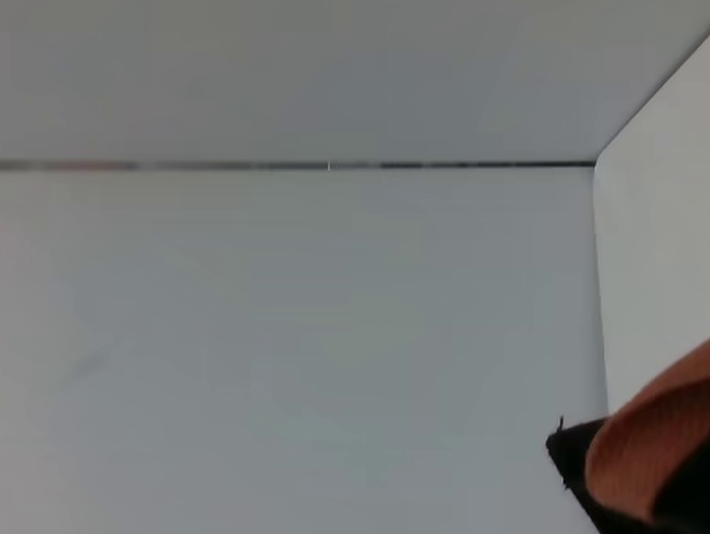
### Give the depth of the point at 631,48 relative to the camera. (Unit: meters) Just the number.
0.62

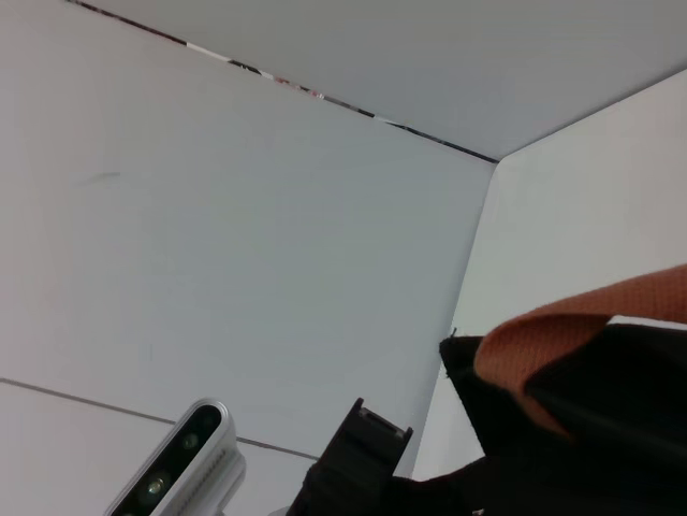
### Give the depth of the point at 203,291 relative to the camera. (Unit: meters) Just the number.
0.71

